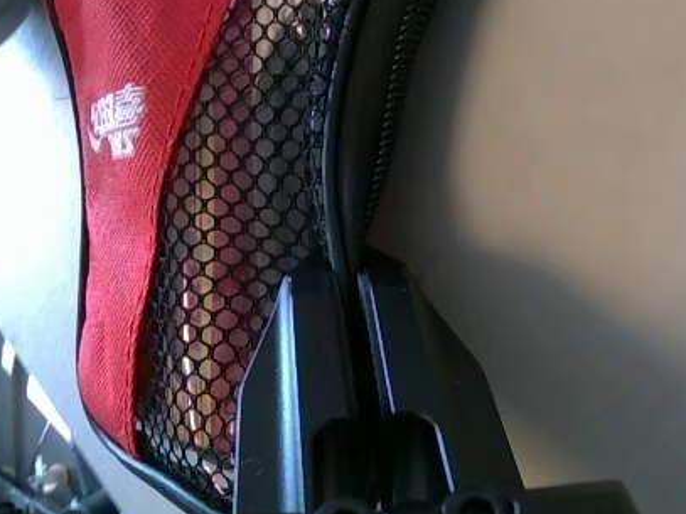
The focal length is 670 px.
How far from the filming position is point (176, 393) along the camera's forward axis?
14.5 centimetres

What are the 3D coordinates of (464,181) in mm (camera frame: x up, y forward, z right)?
(15, 131, 24)

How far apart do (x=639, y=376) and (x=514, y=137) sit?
0.155 ft

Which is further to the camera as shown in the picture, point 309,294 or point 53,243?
point 53,243

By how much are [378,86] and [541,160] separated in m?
0.032

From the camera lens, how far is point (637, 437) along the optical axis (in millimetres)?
114

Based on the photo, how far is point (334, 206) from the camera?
4.60 inches

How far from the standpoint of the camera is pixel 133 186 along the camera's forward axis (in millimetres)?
146

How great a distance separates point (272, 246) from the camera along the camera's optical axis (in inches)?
5.19

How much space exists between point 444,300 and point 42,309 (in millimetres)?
188

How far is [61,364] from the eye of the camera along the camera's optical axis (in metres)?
0.258

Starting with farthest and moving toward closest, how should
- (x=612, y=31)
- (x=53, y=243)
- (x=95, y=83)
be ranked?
(x=53, y=243) > (x=95, y=83) > (x=612, y=31)

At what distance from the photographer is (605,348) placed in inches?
4.55

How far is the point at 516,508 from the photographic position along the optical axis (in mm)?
64

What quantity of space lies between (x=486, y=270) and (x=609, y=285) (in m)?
0.024

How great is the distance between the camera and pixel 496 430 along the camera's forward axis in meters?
0.086

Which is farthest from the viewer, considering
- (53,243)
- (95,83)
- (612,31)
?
(53,243)

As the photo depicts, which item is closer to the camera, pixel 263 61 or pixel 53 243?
pixel 263 61

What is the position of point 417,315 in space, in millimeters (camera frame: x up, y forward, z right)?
(-9, 102, 11)

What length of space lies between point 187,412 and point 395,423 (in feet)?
0.227

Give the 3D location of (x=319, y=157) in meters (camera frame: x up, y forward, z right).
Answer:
(0.018, 0.119, -0.004)

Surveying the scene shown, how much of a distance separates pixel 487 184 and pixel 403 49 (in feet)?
0.100
